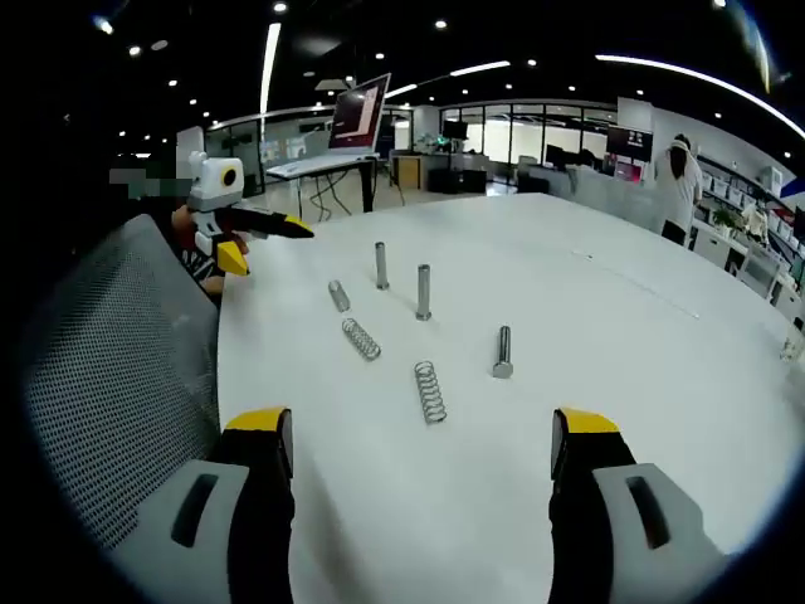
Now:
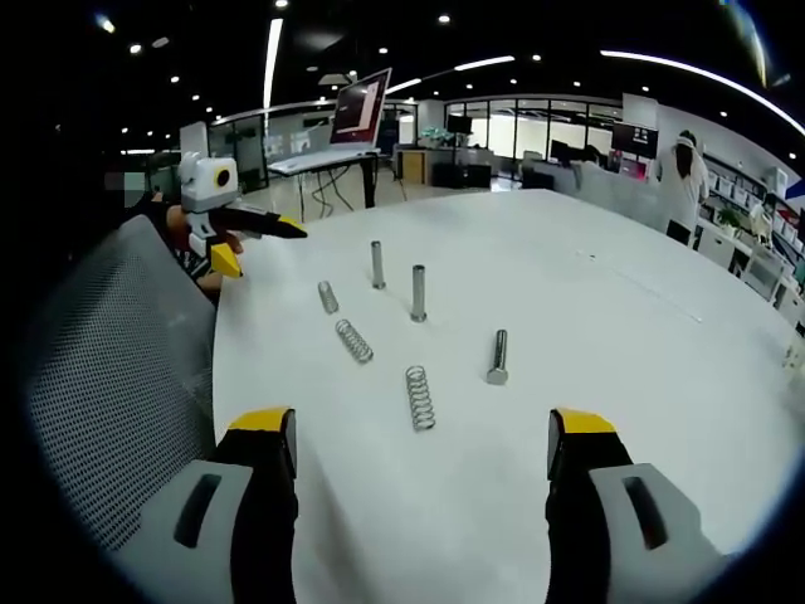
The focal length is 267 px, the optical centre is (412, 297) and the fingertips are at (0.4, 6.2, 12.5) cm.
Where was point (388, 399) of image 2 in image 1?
[394, 395]
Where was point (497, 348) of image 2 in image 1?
[501, 343]
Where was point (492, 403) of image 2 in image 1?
[498, 398]
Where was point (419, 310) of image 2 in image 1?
[424, 308]
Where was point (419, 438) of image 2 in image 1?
[426, 433]
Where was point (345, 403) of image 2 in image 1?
[353, 399]
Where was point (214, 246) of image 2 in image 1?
[221, 243]
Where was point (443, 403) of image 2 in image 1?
[451, 397]
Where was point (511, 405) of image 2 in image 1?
[516, 400]
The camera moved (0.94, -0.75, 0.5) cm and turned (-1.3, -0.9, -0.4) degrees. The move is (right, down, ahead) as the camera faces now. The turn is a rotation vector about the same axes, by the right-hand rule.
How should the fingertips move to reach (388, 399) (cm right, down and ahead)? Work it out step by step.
Match in image 1: (394, 395)
Lens distortion: too large to triangulate
Depth ≈ 19.4 cm
Right of the camera ≈ -1.9 cm
Down from the camera ≈ 7.8 cm
From the fingertips = (right, down, depth) - fingertips = (-1.9, 7.8, 19.4) - (0.4, 6.2, 12.5) = (-2.3, 1.6, 6.9) cm
If I closed now, would that point be between the fingertips? no
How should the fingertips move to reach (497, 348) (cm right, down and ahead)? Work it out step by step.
Match in image 1: (501, 343)
Lens distortion: small
Without the rotation = (501, 343) rotated by (1.3, 0.9, 0.4) degrees = (505, 338)
Parallax in y = 338 - 348 = -10 px
Pixels from centre = 338 - 297 = 41 px
Depth = (focal length × move down - pixels from centre × move ahead) / parallax = (267 × (-0.75) - 41 × 0.5) / (-10) = (-200.25 - 20.5) / (-10) = -220.75 / (-10) = 22.1 cm
Right of the camera ≈ 7.3 cm
Down from the camera ≈ 4.4 cm
From the fingertips = (right, down, depth) - fingertips = (7.3, 4.4, 22.1) - (0.4, 6.2, 12.5) = (6.9, -1.8, 9.6) cm
If I closed now, would that point be between the fingertips? no
